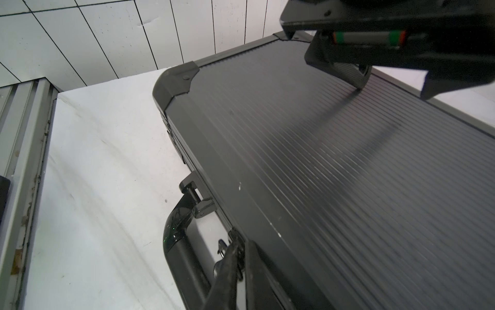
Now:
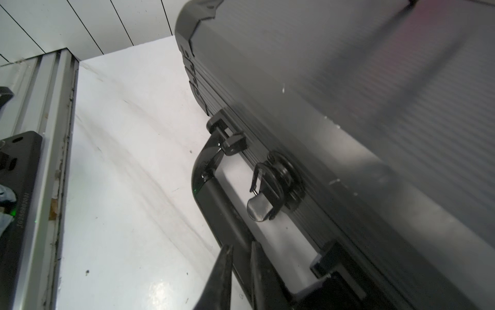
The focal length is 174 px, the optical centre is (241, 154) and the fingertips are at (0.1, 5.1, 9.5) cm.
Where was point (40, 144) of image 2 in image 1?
[7, 188]
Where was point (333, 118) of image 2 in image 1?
[276, 226]
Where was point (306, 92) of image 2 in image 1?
[257, 194]
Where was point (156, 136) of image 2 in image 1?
[132, 182]
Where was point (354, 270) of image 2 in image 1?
out of view
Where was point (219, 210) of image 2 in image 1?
[187, 273]
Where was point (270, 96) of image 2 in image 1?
[228, 188]
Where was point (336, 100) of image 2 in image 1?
[280, 203]
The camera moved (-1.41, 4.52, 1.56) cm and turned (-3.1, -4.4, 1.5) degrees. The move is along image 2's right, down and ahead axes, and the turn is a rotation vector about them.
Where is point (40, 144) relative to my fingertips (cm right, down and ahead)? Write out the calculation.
In image 1: (7, 188)
Lens distortion: small
With the camera's turn undone = (7, 188) rotated by (3.1, 4.4, -1.5) degrees = (44, 181)
Shift in y = 181 − 144 = 37 px
Pixels from centre = 181 − 154 = 27 px
Depth = (focal length × move down − pixels from centre × move ahead) ÷ shift = (174 × 4.52 − 27 × 1.56) ÷ 37 = (786.48 − 42.12) ÷ 37 = 744.36 ÷ 37 = 20.1 cm
Right of the camera ≈ -23.5 cm
Down from the camera ≈ -1.1 cm
From the fingertips = (right, down, depth) − fingertips = (-23.5, -1.1, 20.1) − (0.1, 5.1, 9.5) = (-23.6, -6.2, 10.6) cm
Would the fingertips close on that exact spot? no
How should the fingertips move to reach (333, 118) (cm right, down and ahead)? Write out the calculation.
In image 1: (276, 226)
Lens distortion: small, but non-square pixels can throw off triangulation
Estimated depth ≈ 7.6 cm
Right of the camera = (x − centre x) × depth ÷ focal length = (333 − 241) × 7.6 ÷ 174 = 4.0 cm
Down from the camera = (y − centre y) × depth ÷ focal length = (118 − 154) × 7.6 ÷ 174 = -1.6 cm
From the fingertips = (right, down, depth) − fingertips = (4.0, -1.6, 7.6) − (0.1, 5.1, 9.5) = (3.9, -6.7, -1.9) cm
Would the fingertips close on that exact spot? no
